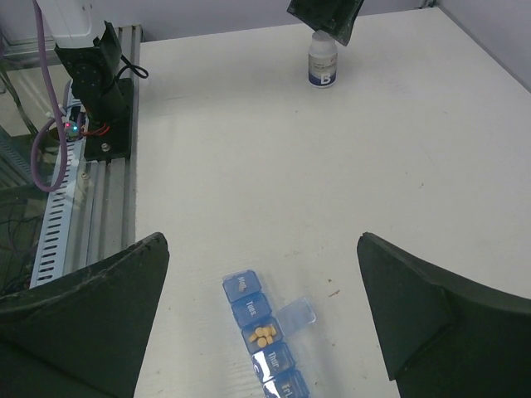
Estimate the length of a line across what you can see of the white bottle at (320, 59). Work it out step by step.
True span ≈ 4.9 cm
Edges: (309, 59), (337, 59)
Span in the image = 337 - 309 = 28 px
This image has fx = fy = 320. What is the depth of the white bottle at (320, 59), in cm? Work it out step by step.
Depth = focal length * true span / span in the image = 320 * 4.9 / 28 = 56.0 cm
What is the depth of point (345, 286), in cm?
38.4
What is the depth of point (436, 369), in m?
0.083
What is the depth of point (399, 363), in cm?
10.5
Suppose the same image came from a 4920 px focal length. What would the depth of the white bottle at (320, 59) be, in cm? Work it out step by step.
Depth = focal length * true span / span in the image = 4920 * 4.9 / 28 = 861.0 cm
